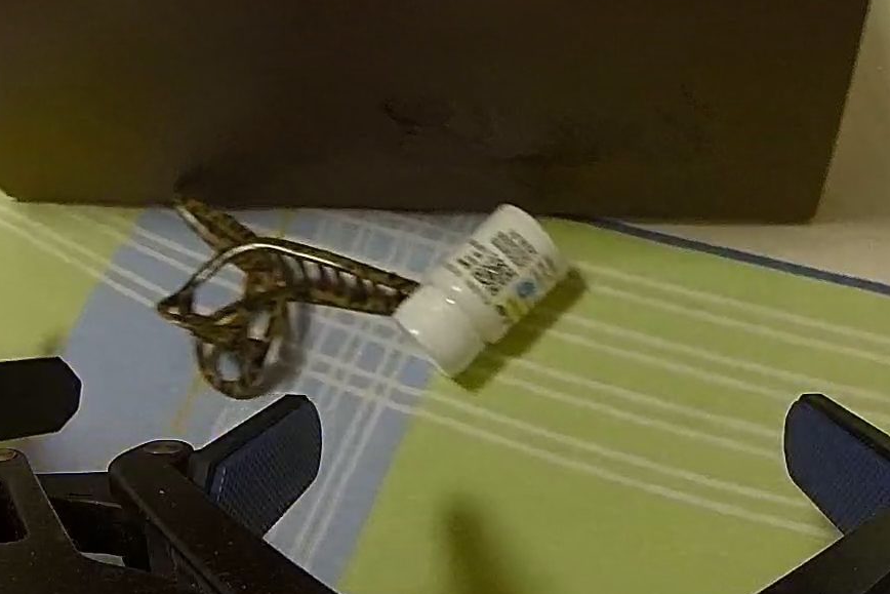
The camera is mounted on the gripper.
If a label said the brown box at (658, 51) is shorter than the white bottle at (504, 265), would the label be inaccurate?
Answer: Yes.
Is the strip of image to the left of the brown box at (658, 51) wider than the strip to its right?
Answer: Yes.
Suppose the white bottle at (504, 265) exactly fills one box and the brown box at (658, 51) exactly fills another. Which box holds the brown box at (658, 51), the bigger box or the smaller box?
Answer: The bigger box.
